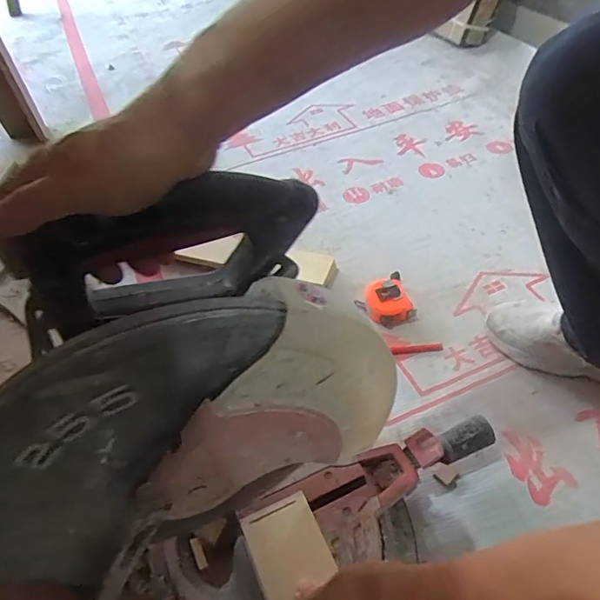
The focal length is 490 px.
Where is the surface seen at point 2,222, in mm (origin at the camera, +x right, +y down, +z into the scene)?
(-160, -42, 263)

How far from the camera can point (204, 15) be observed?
1691mm

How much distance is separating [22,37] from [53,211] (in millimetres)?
1624

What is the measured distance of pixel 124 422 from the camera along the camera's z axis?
26.9 centimetres

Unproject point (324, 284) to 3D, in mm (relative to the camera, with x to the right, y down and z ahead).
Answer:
(40, -24, 787)

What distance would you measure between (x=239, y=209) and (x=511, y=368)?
0.51 meters

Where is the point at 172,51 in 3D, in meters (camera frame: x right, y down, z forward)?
(-0.371, -0.723, 1.425)

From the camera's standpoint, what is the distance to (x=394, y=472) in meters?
0.54

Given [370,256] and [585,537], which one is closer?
[585,537]

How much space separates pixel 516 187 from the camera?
3.138 feet

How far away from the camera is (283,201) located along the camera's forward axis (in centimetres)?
34.0

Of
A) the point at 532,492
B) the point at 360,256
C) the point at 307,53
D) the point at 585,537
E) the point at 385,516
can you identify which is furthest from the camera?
the point at 360,256

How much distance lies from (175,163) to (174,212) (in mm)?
41

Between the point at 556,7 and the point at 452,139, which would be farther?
the point at 556,7

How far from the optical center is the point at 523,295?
0.77m

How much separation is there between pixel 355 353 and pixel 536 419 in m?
0.44

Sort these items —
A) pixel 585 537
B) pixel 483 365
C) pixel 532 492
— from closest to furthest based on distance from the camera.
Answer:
pixel 585 537 → pixel 532 492 → pixel 483 365

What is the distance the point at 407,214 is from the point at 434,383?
1.214 ft

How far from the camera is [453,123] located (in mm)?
1112

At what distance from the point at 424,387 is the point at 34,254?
20.62 inches

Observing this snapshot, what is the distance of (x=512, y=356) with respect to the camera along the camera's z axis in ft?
2.25

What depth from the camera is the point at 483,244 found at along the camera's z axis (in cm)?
84.9

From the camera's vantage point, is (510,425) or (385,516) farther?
(510,425)
